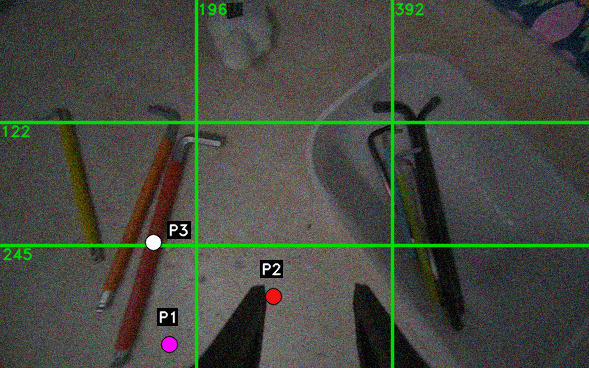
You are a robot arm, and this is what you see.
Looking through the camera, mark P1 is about 21 centimeters away.
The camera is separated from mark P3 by 21 centimeters.
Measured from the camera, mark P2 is 21 centimeters away.
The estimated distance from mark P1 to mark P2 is 11 centimeters.
